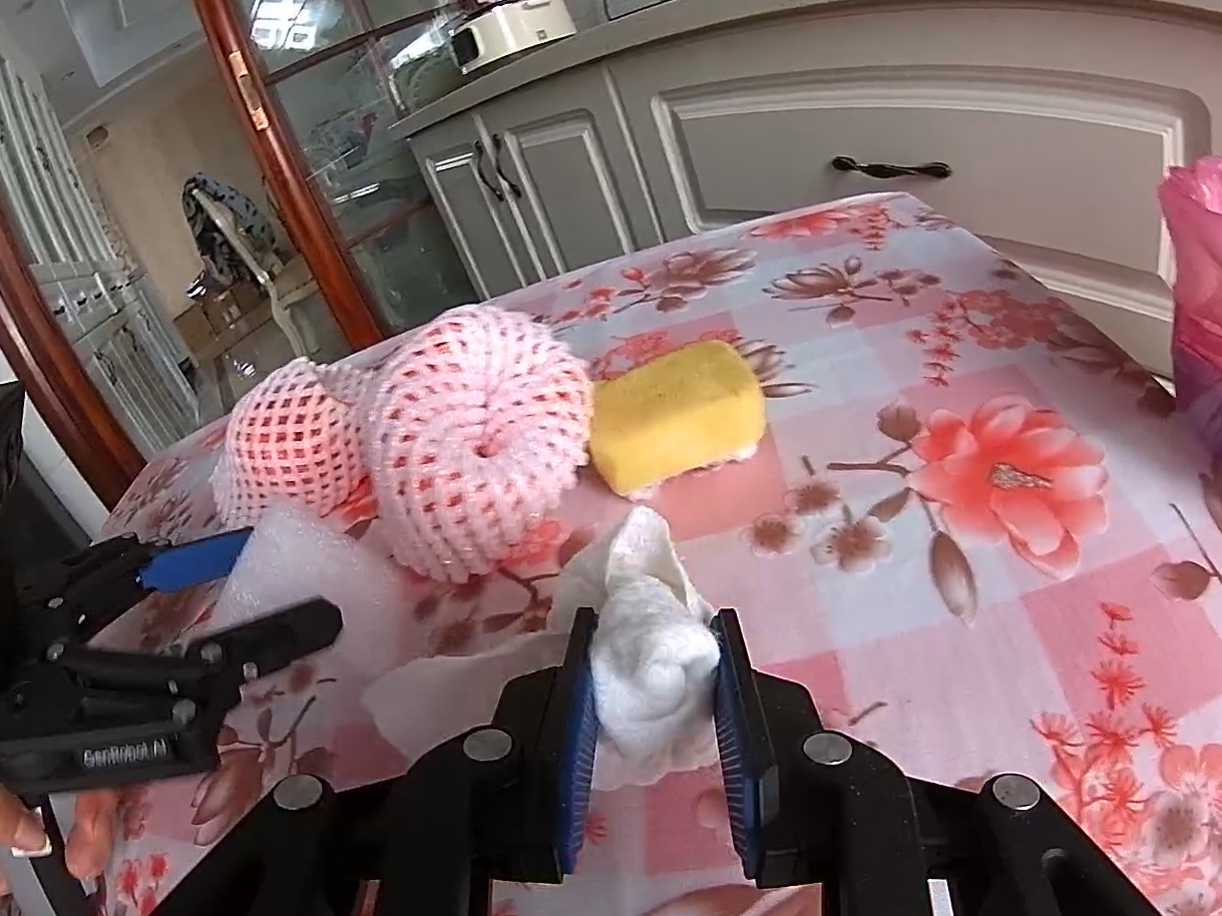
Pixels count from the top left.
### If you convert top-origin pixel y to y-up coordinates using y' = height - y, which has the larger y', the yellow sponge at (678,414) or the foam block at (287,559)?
The yellow sponge.

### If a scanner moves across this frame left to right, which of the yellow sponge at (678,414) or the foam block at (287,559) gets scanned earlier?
The foam block.

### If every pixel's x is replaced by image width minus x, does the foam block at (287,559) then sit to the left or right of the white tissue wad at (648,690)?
Right.

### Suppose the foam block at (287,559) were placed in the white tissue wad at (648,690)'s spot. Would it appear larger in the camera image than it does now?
Yes.

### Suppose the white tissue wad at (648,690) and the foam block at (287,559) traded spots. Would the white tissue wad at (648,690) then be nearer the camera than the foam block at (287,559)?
No.

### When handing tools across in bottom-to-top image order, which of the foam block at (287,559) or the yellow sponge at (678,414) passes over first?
The foam block.

